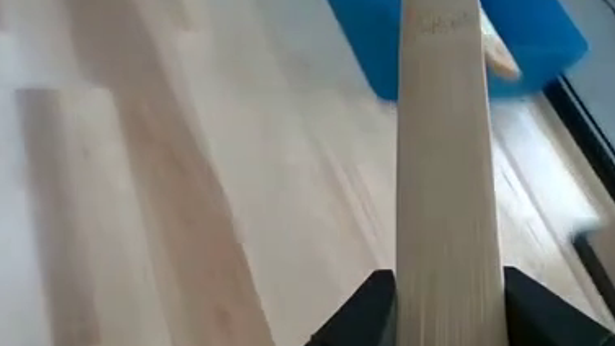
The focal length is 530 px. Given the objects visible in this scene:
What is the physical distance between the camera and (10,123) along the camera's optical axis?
0.287 meters

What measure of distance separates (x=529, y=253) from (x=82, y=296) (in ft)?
0.891

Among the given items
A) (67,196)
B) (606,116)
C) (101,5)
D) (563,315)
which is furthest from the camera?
(606,116)

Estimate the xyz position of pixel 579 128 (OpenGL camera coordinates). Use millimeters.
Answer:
(243, 41, -440)

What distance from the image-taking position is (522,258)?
0.344 meters

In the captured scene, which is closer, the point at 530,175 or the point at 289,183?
the point at 289,183

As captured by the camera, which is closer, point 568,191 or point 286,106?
point 286,106

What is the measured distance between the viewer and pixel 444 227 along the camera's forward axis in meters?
0.097

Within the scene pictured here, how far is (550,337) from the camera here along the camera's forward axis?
0.224 feet

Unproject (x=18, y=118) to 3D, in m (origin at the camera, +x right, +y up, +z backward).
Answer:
(-0.140, 0.026, -0.290)

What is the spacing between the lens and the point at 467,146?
107 mm

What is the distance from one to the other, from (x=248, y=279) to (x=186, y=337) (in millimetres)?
41

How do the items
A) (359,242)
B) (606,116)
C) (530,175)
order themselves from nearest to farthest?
1. (359,242)
2. (530,175)
3. (606,116)

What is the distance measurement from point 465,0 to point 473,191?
0.057 m

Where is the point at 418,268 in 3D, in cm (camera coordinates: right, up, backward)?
(2.0, -1.7, -9.3)

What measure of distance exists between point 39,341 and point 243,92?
0.181 metres

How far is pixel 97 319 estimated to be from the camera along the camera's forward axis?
0.245 meters

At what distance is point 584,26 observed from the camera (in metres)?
2.551

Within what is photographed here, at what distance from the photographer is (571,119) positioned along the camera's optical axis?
0.447m

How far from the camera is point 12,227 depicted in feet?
0.844

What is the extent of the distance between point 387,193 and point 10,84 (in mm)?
213

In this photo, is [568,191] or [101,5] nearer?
[101,5]

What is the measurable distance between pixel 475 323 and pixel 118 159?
24.5cm
